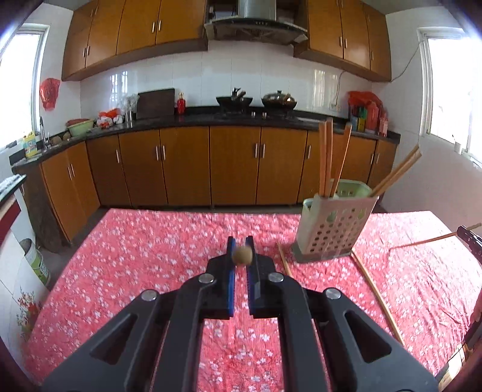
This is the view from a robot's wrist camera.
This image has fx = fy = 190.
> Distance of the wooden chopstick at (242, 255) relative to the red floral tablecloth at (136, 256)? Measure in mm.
309 mm.
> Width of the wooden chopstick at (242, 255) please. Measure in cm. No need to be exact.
1 cm.
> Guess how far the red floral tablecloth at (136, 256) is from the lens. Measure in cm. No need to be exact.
31 cm.
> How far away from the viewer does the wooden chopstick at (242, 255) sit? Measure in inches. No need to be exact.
4 in.
